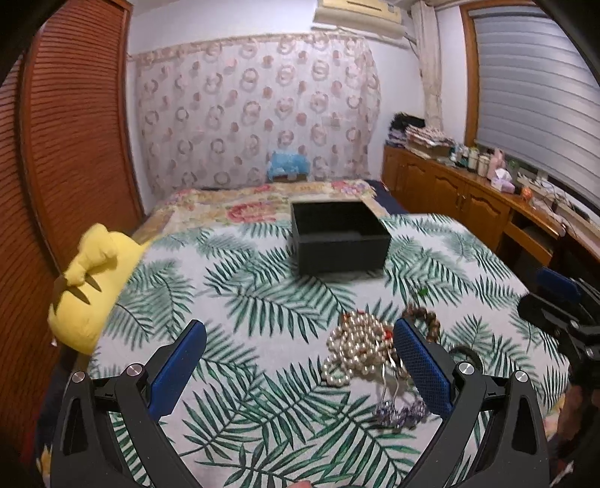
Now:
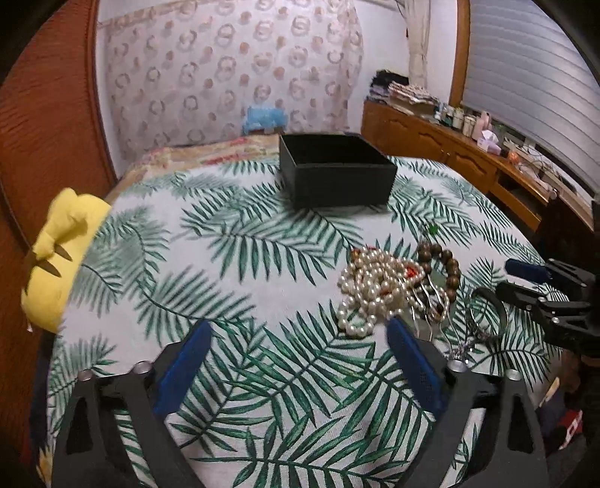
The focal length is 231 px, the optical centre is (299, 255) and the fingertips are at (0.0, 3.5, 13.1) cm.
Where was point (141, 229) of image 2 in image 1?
[170, 281]
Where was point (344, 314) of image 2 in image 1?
[327, 368]
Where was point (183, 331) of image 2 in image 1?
[202, 370]
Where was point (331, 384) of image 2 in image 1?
[309, 419]
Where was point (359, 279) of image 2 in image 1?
[343, 340]
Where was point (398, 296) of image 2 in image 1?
[371, 356]
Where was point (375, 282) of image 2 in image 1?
[356, 343]
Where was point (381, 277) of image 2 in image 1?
[362, 338]
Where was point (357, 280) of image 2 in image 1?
[341, 341]
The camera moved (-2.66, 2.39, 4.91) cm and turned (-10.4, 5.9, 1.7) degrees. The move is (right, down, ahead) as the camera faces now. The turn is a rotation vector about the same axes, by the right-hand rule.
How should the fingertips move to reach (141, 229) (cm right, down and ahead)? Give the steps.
Match in image 1: (170, 281)
Lens distortion: too large to triangulate
Depth by eye ~ 23.5 cm
Right of the camera ~ -19.6 cm
Down from the camera ~ -3.2 cm
Offset = (right, down, depth) - fingertips = (-19.6, -3.2, 23.5) - (0.0, 3.5, 13.1) = (-19.6, -6.7, 10.4) cm
Between the fingers? no
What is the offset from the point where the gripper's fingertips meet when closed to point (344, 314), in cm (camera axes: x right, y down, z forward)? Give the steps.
Match in image 1: (327, 368)
Lens distortion: small
Without the rotation = (327, 368) rotated by (10.4, -5.9, -1.7) degrees = (304, 319)
Parallax in x = 304 - 344 = -40 px
Pixels from centre = 304 - 299 = 5 px
Depth = (focal length * move right - pixels from centre * move ahead) / parallax = (231 * (-2.66) - 5 * 4.91) / (-40) = (-614.46 - 24.55) / (-40) = -639.01 / (-40) = 16.0 cm
Right of the camera = (x - centre x) * depth / focal length = (344 - 299) * 16.0 / 231 = 3.1 cm
Down from the camera = (y - centre y) * depth / focal length = (314 - 255) * 16.0 / 231 = 4.1 cm
Offset = (right, down, depth) - fingertips = (3.1, 4.1, 16.0) - (0.0, 3.5, 13.1) = (3.1, 0.6, 2.9) cm
Between the fingers? no
